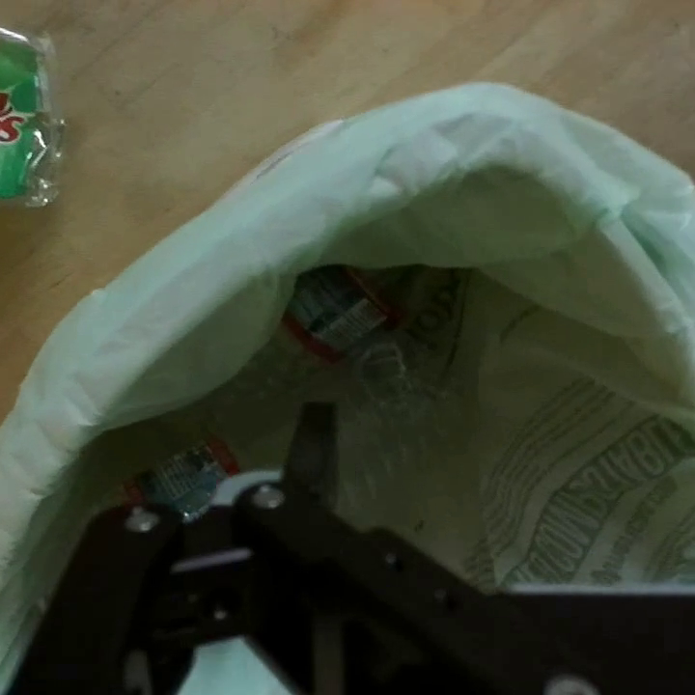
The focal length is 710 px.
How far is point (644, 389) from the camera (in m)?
0.217
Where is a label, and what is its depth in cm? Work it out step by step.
Pixel: (336, 312)
Edge pixels: (302, 343), (363, 283)
Size in the image = sqrt((363 - 302)^2 + (343 - 283)^2) = 86 px
Physical size: about 3.9 cm
Distance = focal length * physical size / size in the image = 710 * 3.9 / 86 = 32.2 cm
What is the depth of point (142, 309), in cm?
17.8
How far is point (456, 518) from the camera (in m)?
0.295
